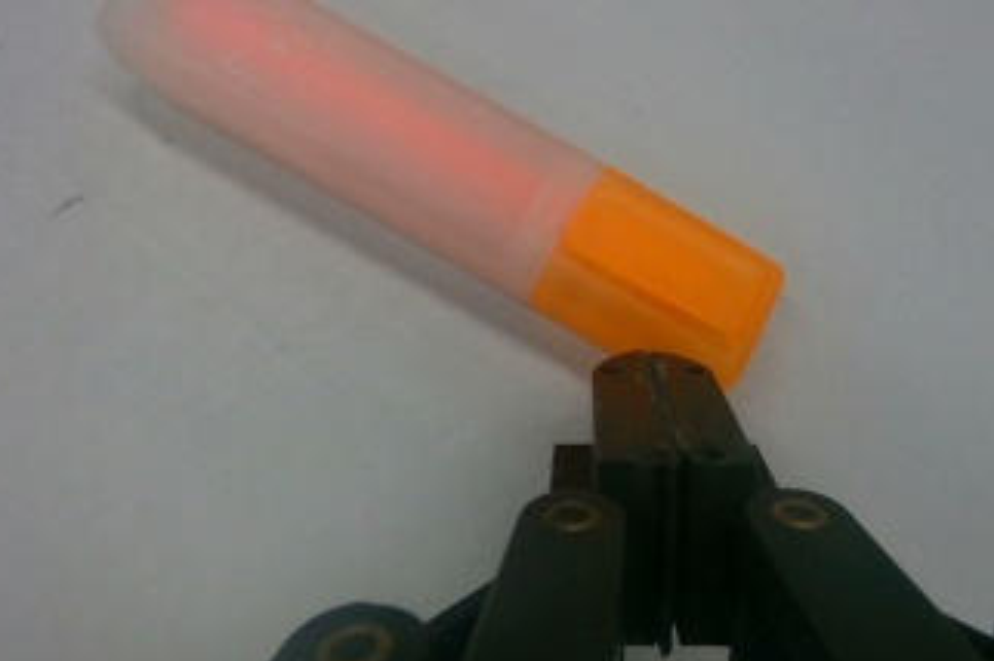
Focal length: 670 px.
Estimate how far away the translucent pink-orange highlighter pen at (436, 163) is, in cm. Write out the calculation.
Real size: about 2.8 cm
Endpoints: (399, 231), (476, 93)
Size in the image = sqrt((476 - 399)^2 + (231 - 93)^2) = 158 px
Distance = focal length * real size / size in the image = 670 * 2.8 / 158 = 11.9 cm
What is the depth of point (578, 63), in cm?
13.4
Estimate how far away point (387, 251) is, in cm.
11.7
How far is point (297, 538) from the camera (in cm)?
10.3
